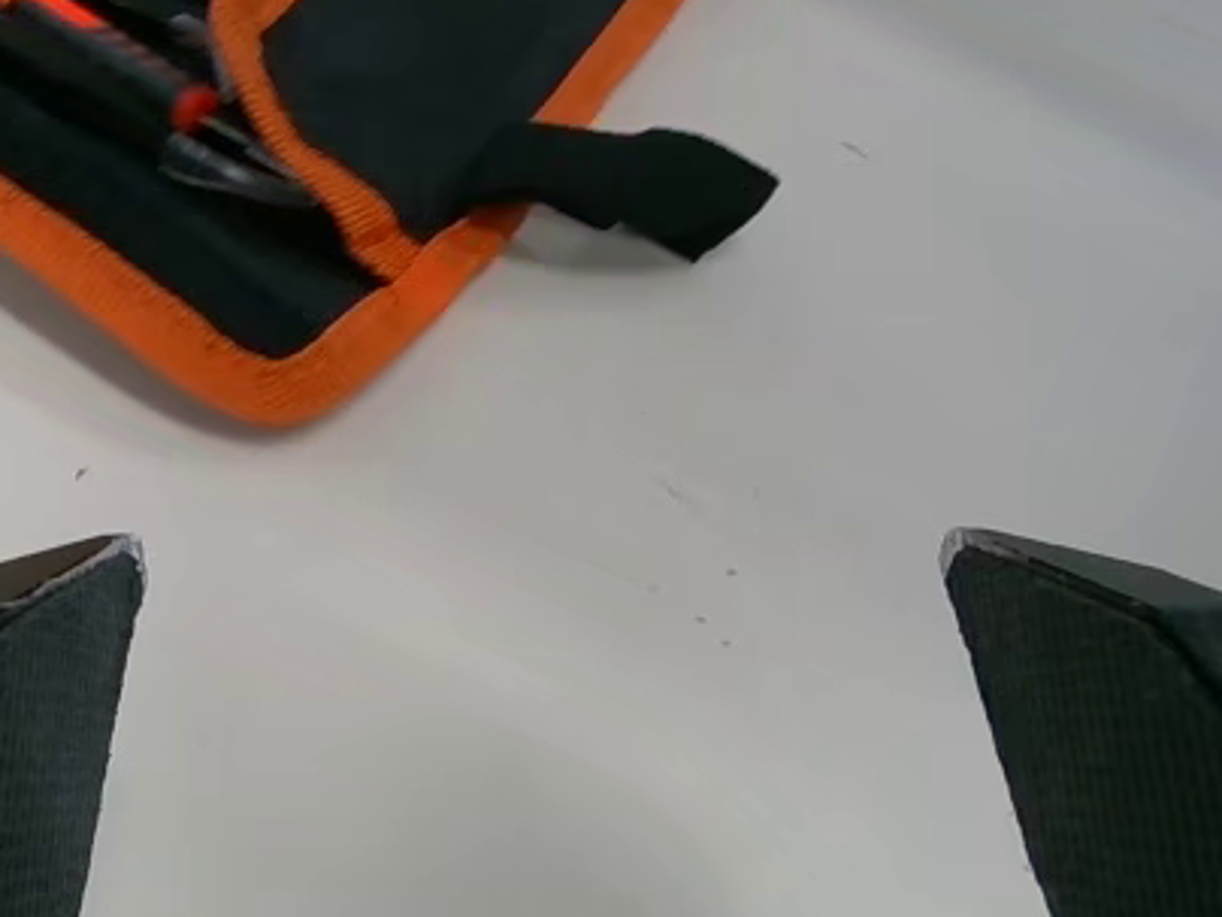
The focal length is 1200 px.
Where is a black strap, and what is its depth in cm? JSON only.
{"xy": [673, 186], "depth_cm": 20.9}
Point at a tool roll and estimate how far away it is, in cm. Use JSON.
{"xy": [243, 19], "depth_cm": 20.2}
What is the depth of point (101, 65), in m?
0.191
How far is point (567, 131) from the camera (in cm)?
20.5
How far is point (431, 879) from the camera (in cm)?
13.7
